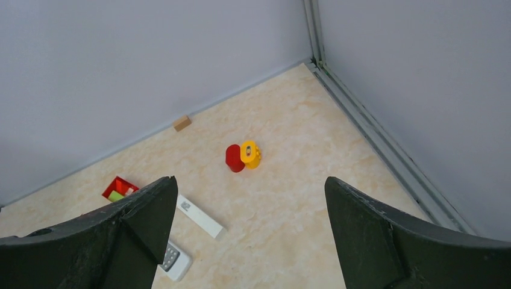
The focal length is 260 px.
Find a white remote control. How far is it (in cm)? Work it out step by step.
Pixel: (176, 264)
Edges: (166, 271), (181, 250)
Apparent size = √((181 - 166)² + (271 - 250)²) = 26 px
Real size ≈ 5.1 cm
Distance from the camera = focal length · real size / apparent size = 260 · 5.1 / 26 = 51.0 cm
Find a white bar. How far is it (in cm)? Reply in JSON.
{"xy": [206, 223], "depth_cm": 55.3}
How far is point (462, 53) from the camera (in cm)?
30.6
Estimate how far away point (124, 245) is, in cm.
8.9
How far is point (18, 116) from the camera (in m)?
0.693
